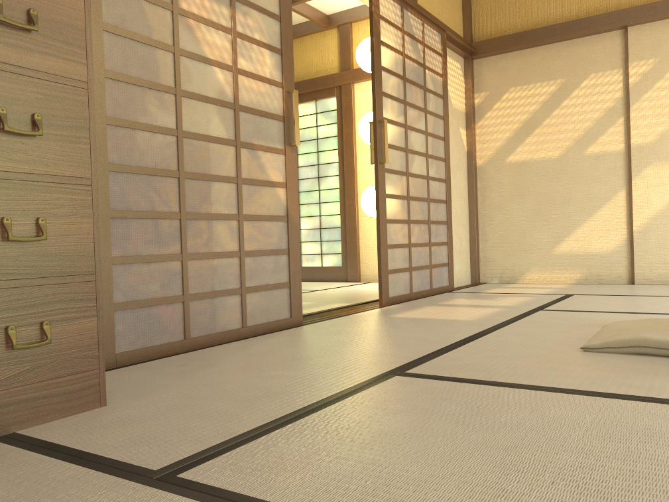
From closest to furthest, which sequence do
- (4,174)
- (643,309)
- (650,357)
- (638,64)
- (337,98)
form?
(4,174), (650,357), (643,309), (638,64), (337,98)

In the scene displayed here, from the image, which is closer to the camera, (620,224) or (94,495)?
(94,495)

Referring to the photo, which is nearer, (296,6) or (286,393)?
(286,393)

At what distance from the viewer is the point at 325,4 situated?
20.9 feet

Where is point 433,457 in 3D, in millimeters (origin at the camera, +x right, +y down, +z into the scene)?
(201, 421, 1195)

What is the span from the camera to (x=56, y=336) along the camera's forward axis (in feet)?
5.13

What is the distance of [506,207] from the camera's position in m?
5.72

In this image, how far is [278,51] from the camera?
125 inches

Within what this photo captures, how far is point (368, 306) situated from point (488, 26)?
3295 millimetres

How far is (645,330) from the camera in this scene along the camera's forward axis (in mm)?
2169

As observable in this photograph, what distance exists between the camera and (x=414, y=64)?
4605 millimetres

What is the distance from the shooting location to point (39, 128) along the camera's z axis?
1.52 meters

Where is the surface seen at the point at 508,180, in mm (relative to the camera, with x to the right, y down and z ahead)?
(1692, -682, 5703)

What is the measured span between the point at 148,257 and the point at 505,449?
5.50 feet

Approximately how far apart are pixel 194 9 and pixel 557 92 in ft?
12.7

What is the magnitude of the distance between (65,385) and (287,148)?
1924mm

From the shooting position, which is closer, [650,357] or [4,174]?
[4,174]

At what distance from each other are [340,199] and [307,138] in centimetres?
88

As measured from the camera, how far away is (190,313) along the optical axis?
103 inches

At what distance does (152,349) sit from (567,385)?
1.59 metres

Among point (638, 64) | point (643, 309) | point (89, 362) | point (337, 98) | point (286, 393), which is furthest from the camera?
point (337, 98)

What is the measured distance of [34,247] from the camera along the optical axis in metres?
1.52

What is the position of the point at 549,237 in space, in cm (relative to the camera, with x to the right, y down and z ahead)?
(202, -12, 551)
